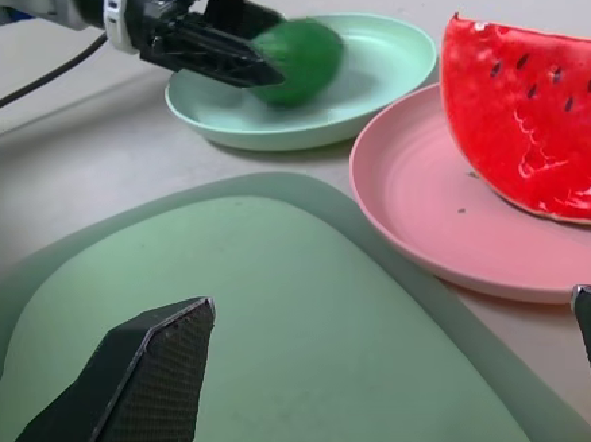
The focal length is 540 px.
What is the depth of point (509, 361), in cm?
20.3
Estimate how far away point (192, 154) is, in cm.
34.2
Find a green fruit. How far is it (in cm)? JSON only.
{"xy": [302, 46], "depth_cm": 33.4}
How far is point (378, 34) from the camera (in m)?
0.42
